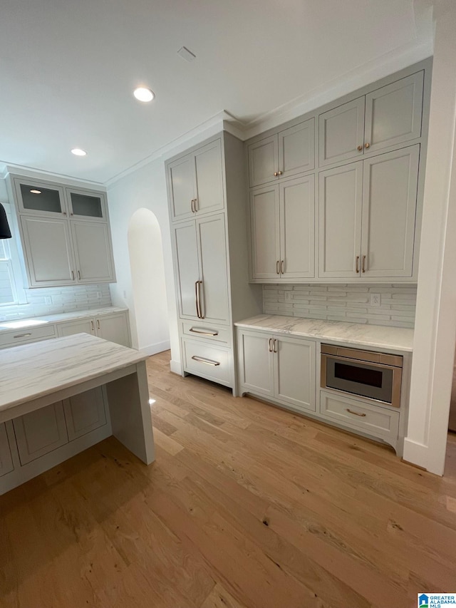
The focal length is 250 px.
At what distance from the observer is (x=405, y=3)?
54.2 inches

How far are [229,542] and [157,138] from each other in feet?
11.6

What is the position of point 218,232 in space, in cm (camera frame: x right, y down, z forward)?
(-10, -76, 262)

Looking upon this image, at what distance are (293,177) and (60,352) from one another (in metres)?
2.53

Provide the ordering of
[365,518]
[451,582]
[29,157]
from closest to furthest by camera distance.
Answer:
[451,582], [365,518], [29,157]

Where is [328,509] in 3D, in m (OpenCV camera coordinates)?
(0.61, 1.25, 1.50)

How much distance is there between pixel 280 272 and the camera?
2.59m

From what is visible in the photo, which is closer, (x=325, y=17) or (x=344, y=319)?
(x=325, y=17)

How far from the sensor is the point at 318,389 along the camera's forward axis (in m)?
2.22

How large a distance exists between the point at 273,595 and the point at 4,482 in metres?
1.83

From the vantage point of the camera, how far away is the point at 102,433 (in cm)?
221

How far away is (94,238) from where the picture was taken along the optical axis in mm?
3973

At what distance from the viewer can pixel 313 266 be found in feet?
7.75

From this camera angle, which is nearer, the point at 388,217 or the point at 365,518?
the point at 365,518

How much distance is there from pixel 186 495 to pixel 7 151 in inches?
155

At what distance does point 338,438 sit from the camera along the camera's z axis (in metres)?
2.10

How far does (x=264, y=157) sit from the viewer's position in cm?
253

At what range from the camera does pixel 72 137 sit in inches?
103

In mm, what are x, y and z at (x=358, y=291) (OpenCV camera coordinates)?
(1255, -124, 2387)

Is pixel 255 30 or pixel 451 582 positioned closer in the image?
pixel 451 582

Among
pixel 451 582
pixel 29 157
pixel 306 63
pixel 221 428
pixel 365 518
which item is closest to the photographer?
pixel 451 582

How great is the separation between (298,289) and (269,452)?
5.38 feet

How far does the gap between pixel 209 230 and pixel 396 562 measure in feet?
9.02
